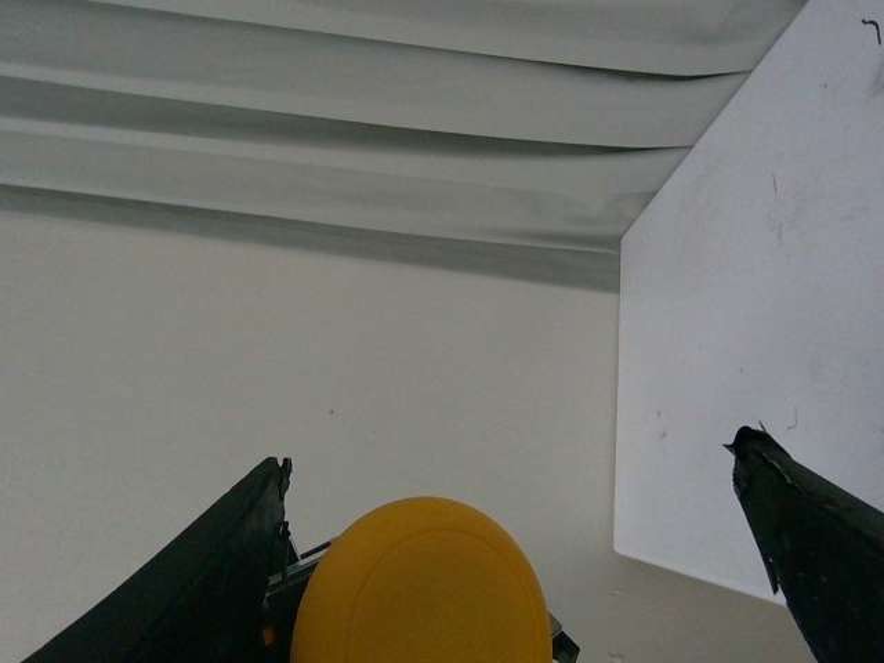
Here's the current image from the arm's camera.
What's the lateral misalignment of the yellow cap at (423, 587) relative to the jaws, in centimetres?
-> left by 1.1 cm
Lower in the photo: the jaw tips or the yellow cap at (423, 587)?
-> the yellow cap at (423, 587)
